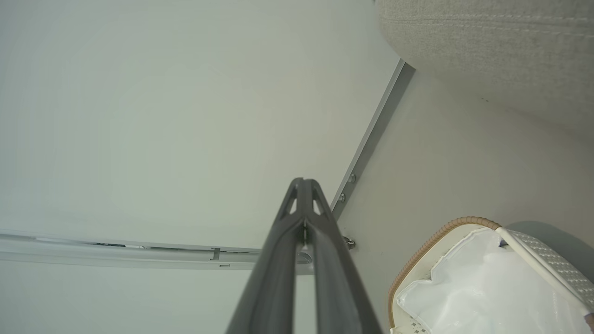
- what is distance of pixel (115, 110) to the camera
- 57.8cm
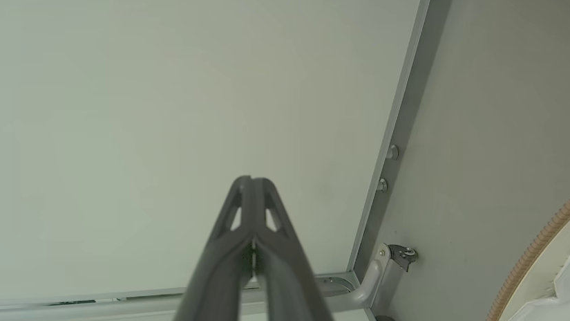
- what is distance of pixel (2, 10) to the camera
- 49.0cm
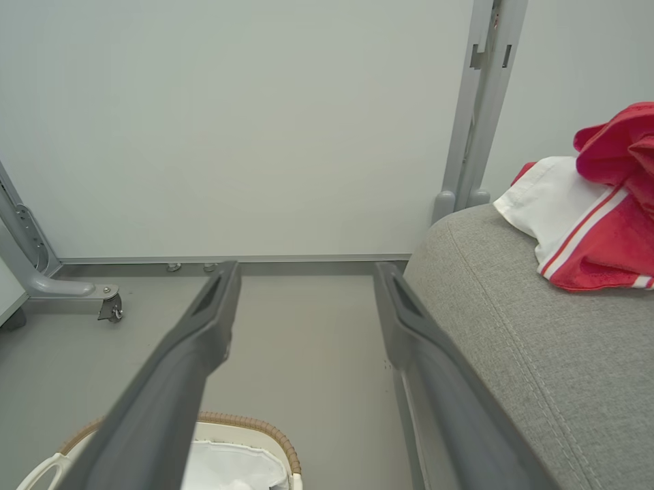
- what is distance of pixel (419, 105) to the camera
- 60.3cm
